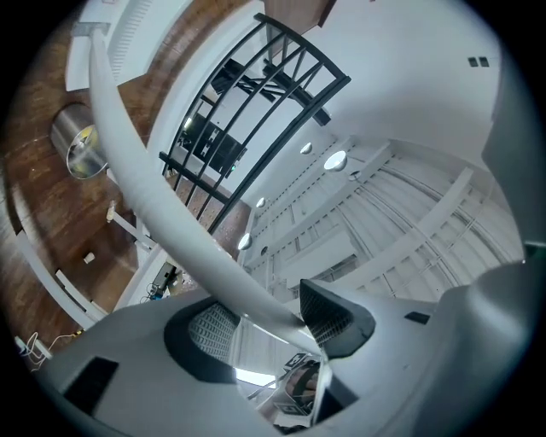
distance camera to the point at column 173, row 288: 0.70 metres.
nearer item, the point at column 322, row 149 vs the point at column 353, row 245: The point at column 353, row 245.
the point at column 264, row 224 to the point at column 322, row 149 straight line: 4.33 metres.
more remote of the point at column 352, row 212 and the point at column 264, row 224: The point at column 264, row 224.
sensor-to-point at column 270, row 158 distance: 0.97 metres.
